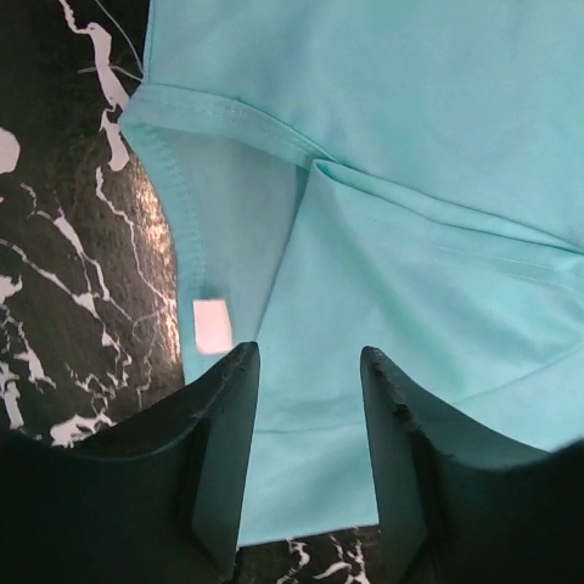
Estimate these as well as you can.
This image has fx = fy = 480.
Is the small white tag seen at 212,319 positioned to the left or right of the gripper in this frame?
I'm going with left.

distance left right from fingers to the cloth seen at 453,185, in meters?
For the cloth seen at 453,185: 0.063 m to the right.

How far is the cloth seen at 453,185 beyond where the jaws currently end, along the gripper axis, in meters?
0.094 m in the pointing direction.

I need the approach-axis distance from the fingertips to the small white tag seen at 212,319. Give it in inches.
2.0 in.

